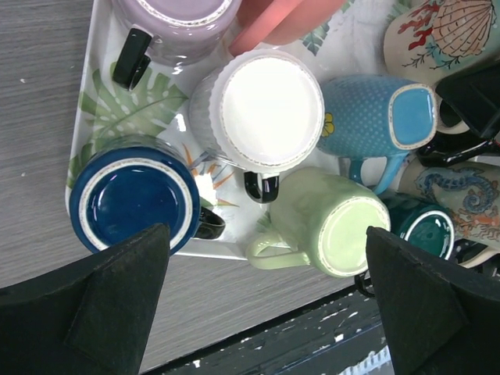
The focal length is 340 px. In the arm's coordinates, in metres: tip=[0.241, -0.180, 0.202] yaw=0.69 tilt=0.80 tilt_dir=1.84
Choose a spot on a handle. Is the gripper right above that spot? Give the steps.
Handle: pixel (133, 62)
Going straight down, the gripper lands at: (193, 181)
Error right in the picture: about -0.047 m
Error up in the picture: about 0.091 m
Picture right, in the arm's axes = (cos(yaw), sin(yaw)) = (cos(0.69), sin(0.69)) = (0.771, 0.637)
Picture up, in the arm's axes = (-sin(yaw), cos(yaw)) = (-0.637, 0.771)
Move = error right * picture right + error up * picture up = -0.047 * (0.771, 0.637) + 0.091 * (-0.637, 0.771) = (-0.094, 0.040) m
Target = tip + move = (0.241, -0.180) + (-0.094, 0.040) = (0.147, -0.140) m
Distance to move = sqrt((-0.094)^2 + 0.040^2) = 0.102 m
Lined up (within 0.02 m)? 0.102 >= 0.02, so no
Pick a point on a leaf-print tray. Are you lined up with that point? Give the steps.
Leaf-print tray: pixel (337, 50)
Going straight down, the gripper lands at: (193, 181)
Error right in the picture: about 0.149 m
Error up in the picture: about 0.129 m
Picture right, in the arm's axes = (cos(yaw), sin(yaw)) = (cos(0.69), sin(0.69)) = (0.771, 0.637)
Picture up, in the arm's axes = (-sin(yaw), cos(yaw)) = (-0.637, 0.771)
Move = error right * picture right + error up * picture up = 0.149 * (0.771, 0.637) + 0.129 * (-0.637, 0.771) = (0.033, 0.194) m
Target = tip + move = (0.241, -0.180) + (0.033, 0.194) = (0.274, 0.014) m
Distance to move = sqrt(0.033^2 + 0.194^2) = 0.197 m
Lined up (within 0.02 m)? 0.197 >= 0.02, so no
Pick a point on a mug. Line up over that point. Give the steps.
Mug: pixel (135, 191)
Going straight down, the gripper lands at: (193, 181)
Error right in the picture: about -0.051 m
Error up in the picture: about 0.006 m (measured parallel to the ground, though from here the point appears below the landing spot)
Picture right, in the arm's axes = (cos(yaw), sin(yaw)) = (cos(0.69), sin(0.69)) = (0.771, 0.637)
Picture up, in the arm's axes = (-sin(yaw), cos(yaw)) = (-0.637, 0.771)
Move = error right * picture right + error up * picture up = -0.051 * (0.771, 0.637) + 0.006 * (-0.637, 0.771) = (-0.043, -0.028) m
Target = tip + move = (0.241, -0.180) + (-0.043, -0.028) = (0.198, -0.208) m
Distance to move = sqrt((-0.043)^2 + (-0.028)^2) = 0.051 m
Lined up to begin with (within 0.02 m)? 0.051 >= 0.02, so no
